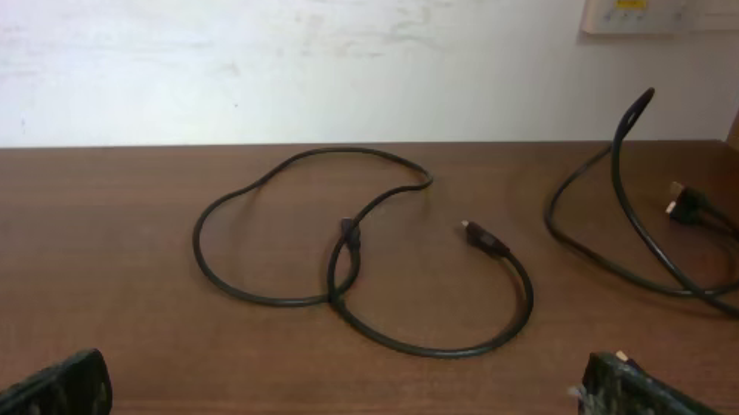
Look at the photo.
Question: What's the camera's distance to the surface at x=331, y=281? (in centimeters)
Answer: ~37.7 cm

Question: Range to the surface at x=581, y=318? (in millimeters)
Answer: ~357 mm

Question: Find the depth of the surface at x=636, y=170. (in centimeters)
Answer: ~57.9 cm

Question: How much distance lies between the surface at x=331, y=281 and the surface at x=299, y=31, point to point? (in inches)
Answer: ~12.4 in

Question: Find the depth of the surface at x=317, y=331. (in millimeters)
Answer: ~334 mm

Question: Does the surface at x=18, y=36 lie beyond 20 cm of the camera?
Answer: yes

